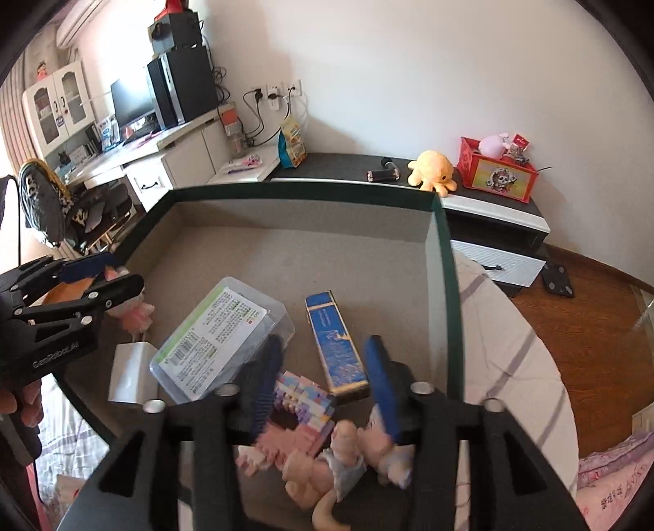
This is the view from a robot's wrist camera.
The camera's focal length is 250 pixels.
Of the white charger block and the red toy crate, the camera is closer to the white charger block.
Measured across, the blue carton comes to 2.1 cm.
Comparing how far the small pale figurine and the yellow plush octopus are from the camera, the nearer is the small pale figurine.
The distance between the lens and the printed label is 14.1 cm.
